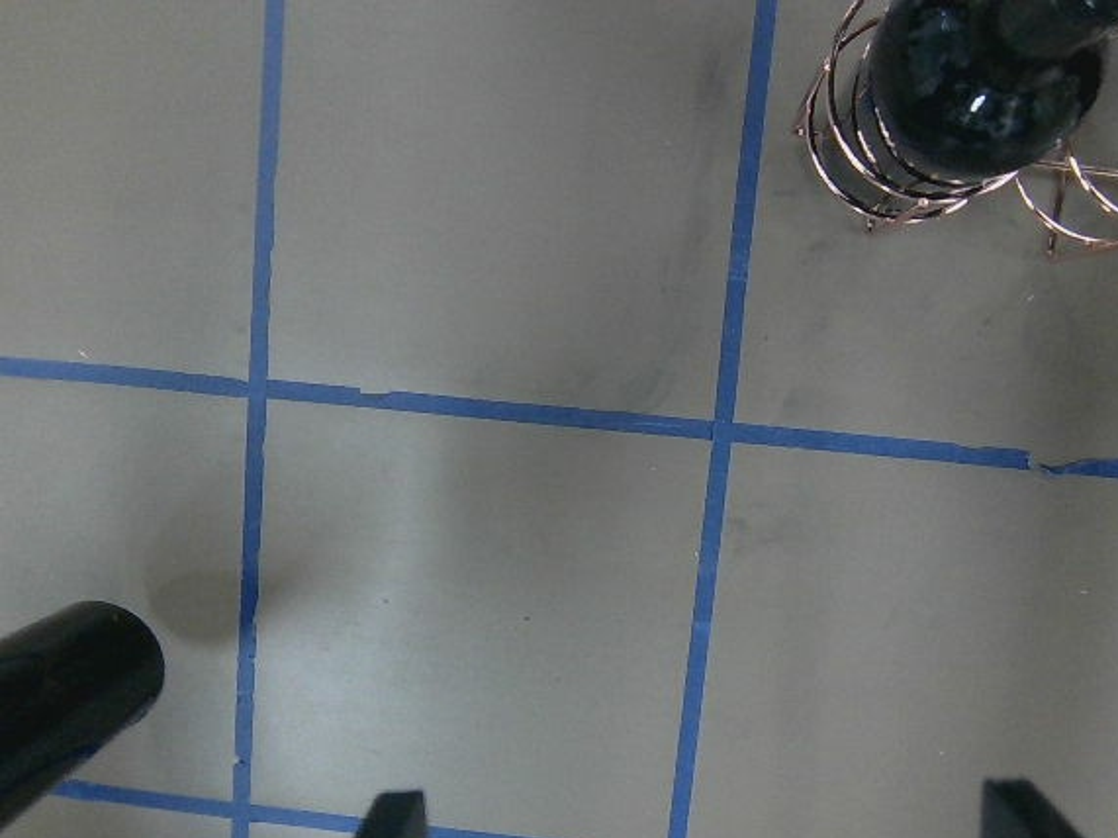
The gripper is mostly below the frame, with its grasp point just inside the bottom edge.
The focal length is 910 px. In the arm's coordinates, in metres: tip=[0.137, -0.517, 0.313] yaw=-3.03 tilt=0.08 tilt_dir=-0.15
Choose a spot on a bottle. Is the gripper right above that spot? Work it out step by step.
Bottle: at (976, 83)
Where the gripper would land: (701, 538)
Error right in the image ~ 0.084 m
Error up in the image ~ 0.164 m
Image right, in the arm's axes = (cos(yaw), sin(yaw)) = (cos(-3.03), sin(-3.03)) = (-0.994, -0.111)
Image up, in the arm's axes = (-sin(yaw), cos(yaw)) = (0.111, -0.994)
Move = error right * image right + error up * image up = 0.084 * (-0.994, -0.111) + 0.164 * (0.111, -0.994) = (-0.065, -0.172) m
New position = tip + move = (0.137, -0.517) + (-0.065, -0.172) = (0.072, -0.689) m
Distance to move = sqrt((-0.065)**2 + (-0.172)**2) = 0.184 m
Lined up (within 0.02 m)? 0.184 >= 0.02, so no
